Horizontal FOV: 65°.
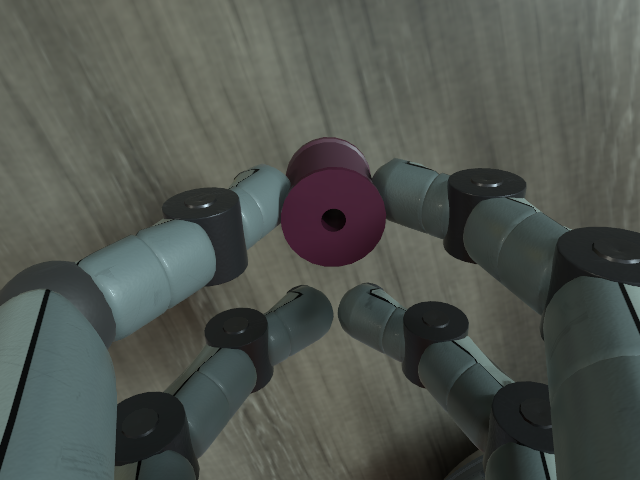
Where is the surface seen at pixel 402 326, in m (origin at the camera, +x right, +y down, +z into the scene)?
(0.021, 0.022, 0.126)

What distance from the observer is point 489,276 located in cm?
22.8

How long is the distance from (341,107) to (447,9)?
5.1 cm

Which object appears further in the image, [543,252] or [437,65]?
[437,65]

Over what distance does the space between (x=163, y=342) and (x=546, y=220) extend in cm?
19.1

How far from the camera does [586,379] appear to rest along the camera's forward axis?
5.8 centimetres

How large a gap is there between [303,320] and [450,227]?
0.155 feet

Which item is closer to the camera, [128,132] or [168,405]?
[168,405]

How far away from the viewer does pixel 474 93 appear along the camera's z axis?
0.193 metres

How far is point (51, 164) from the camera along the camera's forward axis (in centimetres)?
19.6

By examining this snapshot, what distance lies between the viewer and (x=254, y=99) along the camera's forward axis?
190 mm

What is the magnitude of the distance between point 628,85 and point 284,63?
0.440 feet

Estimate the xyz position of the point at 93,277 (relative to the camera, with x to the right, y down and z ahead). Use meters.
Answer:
(-0.038, 0.006, 0.083)

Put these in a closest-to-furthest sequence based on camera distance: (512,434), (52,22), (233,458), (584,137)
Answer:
(512,434) < (52,22) < (584,137) < (233,458)

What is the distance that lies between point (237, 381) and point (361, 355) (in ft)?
0.443

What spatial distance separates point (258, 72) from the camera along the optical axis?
0.186m

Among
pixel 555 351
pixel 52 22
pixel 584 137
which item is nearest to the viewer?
pixel 555 351

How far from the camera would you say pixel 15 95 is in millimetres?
185

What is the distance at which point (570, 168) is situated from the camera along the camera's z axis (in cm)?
20.8

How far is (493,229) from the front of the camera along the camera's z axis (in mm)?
95

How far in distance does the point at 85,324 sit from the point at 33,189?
155mm

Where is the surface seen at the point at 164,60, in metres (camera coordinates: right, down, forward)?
(-0.057, -0.066, 0.182)

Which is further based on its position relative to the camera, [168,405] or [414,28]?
[414,28]
